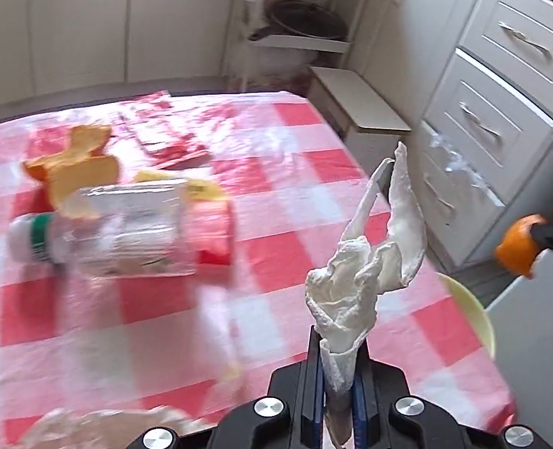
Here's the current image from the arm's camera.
The straight-line distance between the crumpled tissue at (362, 275) and the surface at (447, 117) is 33.4 inches.
Taking depth into account, the surface at (362, 119) and the table at (42, 334) are 33.8 inches apart.
From the lens, the surface at (429, 446) is about 2.3 inches away.
Of the crumpled tissue at (362, 275) and the table at (42, 334), the one sitting further away is the table.
In this photo, of the surface at (362, 119) and the surface at (543, 376), the more distant one is the surface at (362, 119).
